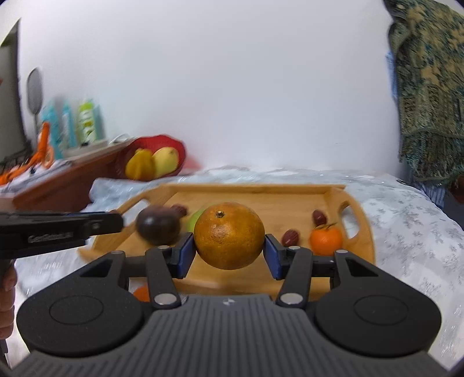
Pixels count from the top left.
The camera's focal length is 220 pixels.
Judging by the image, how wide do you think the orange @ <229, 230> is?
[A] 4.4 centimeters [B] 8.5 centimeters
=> [A]
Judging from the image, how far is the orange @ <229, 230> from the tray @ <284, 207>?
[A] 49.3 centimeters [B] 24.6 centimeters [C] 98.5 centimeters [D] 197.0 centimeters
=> [B]
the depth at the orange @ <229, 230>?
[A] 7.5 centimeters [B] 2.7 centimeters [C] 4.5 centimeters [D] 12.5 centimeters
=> [D]
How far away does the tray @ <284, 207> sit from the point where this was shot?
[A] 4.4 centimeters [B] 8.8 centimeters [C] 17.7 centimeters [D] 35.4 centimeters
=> [D]
